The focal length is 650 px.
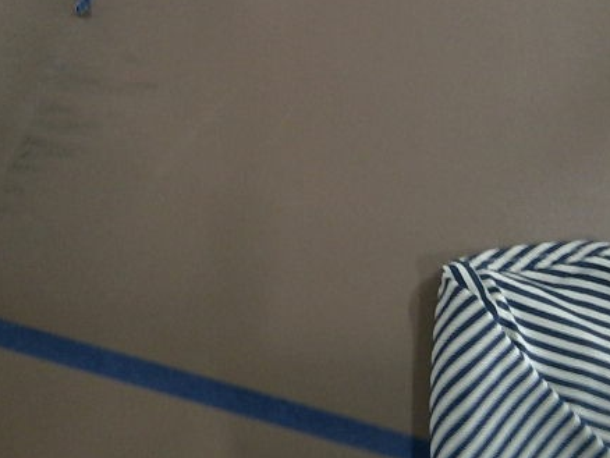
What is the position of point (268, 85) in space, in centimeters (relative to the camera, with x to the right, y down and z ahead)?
(-1.7, -6.8, 30.5)

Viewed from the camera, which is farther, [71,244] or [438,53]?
[438,53]

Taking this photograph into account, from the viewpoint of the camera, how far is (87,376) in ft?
0.82

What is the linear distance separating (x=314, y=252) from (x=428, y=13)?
0.483 ft

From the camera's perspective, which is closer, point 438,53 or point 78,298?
point 78,298

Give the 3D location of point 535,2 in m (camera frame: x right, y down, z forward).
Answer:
(0.125, -0.123, 0.345)

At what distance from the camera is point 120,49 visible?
30.2 centimetres

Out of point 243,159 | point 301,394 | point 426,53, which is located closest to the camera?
point 301,394

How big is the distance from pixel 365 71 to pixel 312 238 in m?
0.09

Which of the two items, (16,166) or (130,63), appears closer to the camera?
(16,166)

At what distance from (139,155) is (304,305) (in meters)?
0.10

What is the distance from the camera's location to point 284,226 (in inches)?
11.05

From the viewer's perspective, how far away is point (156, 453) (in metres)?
0.24

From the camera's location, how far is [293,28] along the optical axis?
31.8cm

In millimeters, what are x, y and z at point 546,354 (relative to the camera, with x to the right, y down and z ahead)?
(100, 52, 267)

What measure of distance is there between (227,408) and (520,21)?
24.6 centimetres

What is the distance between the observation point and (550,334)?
0.27 metres

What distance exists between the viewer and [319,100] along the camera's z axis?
0.30m

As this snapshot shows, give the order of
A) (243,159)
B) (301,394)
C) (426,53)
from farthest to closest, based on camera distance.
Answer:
(426,53), (243,159), (301,394)

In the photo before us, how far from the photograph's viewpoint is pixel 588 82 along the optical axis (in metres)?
0.33

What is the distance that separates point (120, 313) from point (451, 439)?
0.14 m

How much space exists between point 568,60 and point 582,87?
17 millimetres

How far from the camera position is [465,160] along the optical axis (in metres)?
0.30
